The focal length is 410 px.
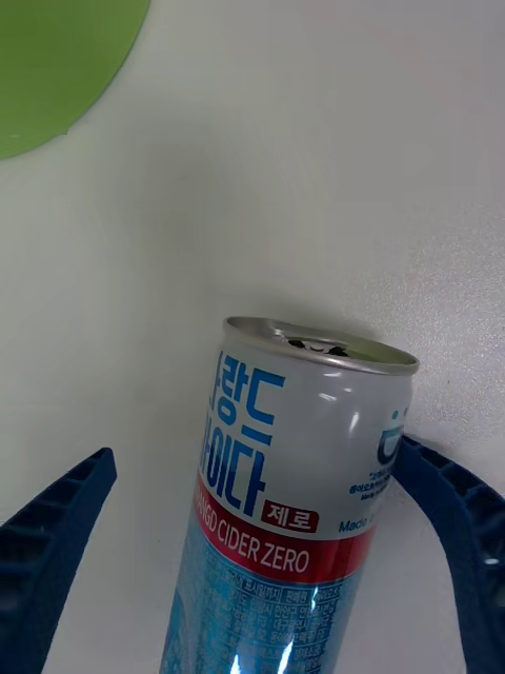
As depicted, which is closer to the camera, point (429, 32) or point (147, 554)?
point (429, 32)

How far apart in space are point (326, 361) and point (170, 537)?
0.106m

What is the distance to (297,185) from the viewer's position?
0.127 metres

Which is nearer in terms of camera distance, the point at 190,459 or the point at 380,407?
the point at 380,407

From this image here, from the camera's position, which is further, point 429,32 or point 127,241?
point 127,241

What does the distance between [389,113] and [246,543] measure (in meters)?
0.122

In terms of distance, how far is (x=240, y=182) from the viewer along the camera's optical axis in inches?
5.17

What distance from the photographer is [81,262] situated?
0.501 ft

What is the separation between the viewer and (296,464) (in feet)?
0.301

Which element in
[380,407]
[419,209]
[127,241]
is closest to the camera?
[380,407]

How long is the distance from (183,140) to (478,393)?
121 millimetres

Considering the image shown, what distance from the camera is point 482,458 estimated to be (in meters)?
0.122

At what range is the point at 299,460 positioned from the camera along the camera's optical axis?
0.092 meters

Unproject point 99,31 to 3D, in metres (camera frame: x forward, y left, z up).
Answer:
(0.139, 0.051, 0.104)

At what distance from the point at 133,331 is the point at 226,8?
10.9cm

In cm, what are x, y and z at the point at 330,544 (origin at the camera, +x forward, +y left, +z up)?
(9.7, -1.9, -4.8)

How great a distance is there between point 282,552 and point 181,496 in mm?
65

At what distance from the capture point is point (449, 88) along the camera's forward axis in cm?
11.3

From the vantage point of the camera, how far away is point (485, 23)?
0.359 feet

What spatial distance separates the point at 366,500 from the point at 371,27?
0.424 ft

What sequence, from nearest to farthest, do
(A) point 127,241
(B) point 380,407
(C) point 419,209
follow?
(B) point 380,407 → (C) point 419,209 → (A) point 127,241

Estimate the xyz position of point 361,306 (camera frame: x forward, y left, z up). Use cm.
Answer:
(12.6, -3.4, 1.0)

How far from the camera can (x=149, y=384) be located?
0.483 feet
